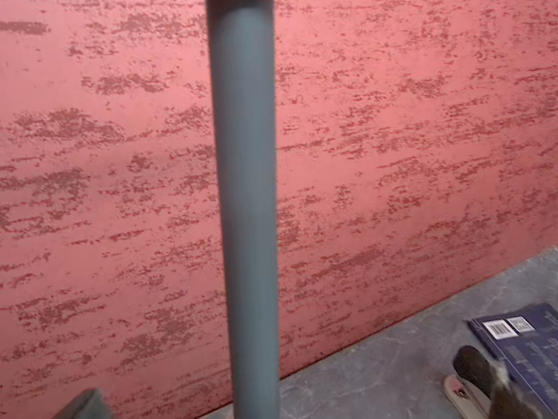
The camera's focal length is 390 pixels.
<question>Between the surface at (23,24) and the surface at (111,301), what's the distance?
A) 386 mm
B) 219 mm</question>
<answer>B</answer>
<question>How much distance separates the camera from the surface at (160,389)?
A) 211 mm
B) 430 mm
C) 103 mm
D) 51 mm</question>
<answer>B</answer>
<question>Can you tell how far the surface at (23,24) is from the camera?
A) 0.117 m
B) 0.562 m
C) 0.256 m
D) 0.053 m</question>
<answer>C</answer>
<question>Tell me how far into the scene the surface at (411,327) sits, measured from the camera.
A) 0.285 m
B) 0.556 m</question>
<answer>B</answer>
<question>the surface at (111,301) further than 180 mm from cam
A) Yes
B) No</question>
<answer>A</answer>
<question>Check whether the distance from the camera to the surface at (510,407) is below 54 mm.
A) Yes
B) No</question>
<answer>B</answer>
